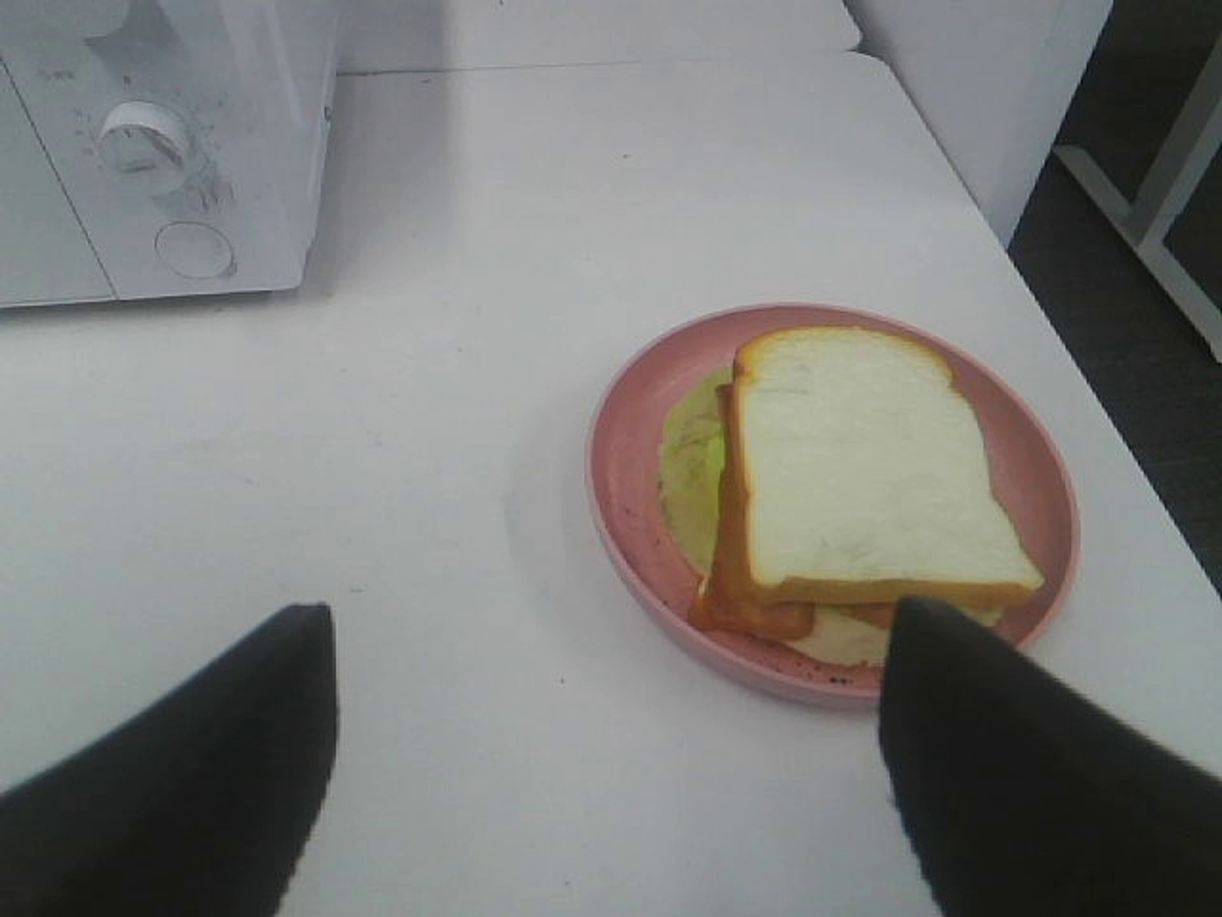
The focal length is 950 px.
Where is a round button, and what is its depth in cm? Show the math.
Position in the image: (193, 249)
Opposite edges: (157, 250), (231, 250)
Apparent size = 231 − 157 = 74 px
Real size ≈ 3.5 cm
Distance = focal length × real size ÷ apparent size = 950 × 3.5 ÷ 74 = 44.9 cm
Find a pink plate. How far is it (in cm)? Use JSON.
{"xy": [1033, 488], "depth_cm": 42.3}
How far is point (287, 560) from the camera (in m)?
0.414
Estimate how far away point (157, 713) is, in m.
0.087
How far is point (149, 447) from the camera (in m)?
0.453
